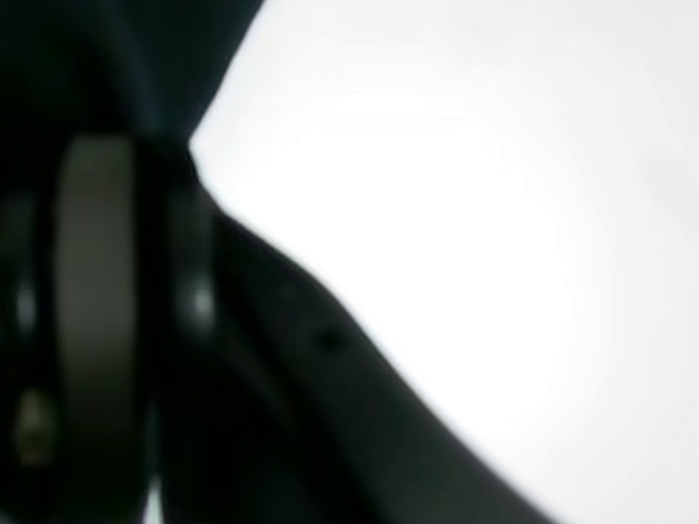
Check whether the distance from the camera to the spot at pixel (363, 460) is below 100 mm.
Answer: Yes.
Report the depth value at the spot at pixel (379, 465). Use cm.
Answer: Approximately 7.0 cm.
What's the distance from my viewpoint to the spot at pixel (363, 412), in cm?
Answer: Approximately 7.6 cm.
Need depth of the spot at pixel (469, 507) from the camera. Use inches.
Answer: Approximately 2.6 in.
